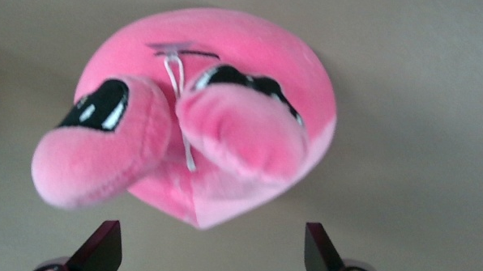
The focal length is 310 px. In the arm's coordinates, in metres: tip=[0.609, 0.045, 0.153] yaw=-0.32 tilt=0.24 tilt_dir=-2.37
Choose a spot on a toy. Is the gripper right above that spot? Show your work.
Toy: pixel (203, 112)
Where the gripper would land: (220, 211)
Gap right in the image ~ 0.001 m
Gap up in the image ~ 0.073 m
Image right, in the arm's axes = (cos(yaw), sin(yaw)) = (cos(-0.32), sin(-0.32)) = (0.949, -0.315)
Image up, in the arm's axes = (-sin(yaw), cos(yaw)) = (0.315, 0.949)
Move = gap right * image right + gap up * image up = 0.001 * (0.949, -0.315) + 0.073 * (0.315, 0.949) = (0.024, 0.069) m
New position = tip + move = (0.609, 0.045) + (0.024, 0.069) = (0.633, 0.114) m
Distance to move = sqrt(0.024**2 + 0.069**2) = 0.073 m
Lined up (within 0.02 m)? 0.073 >= 0.02, so no
